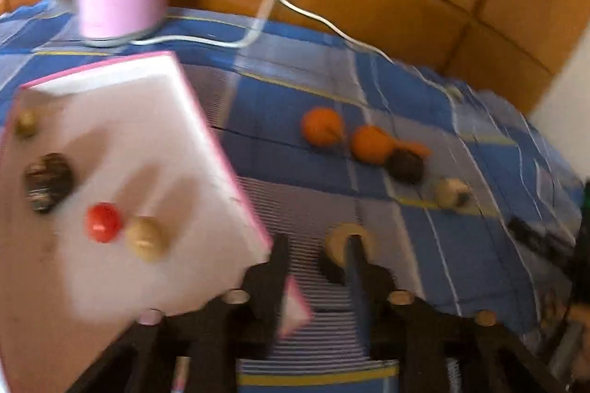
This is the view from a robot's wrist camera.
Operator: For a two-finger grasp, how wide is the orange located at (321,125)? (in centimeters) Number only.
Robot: 4.1
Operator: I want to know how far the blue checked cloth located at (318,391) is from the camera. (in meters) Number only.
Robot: 0.134
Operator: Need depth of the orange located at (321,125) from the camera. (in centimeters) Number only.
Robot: 26.9
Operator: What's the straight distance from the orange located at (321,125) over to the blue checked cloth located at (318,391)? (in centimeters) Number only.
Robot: 22.1
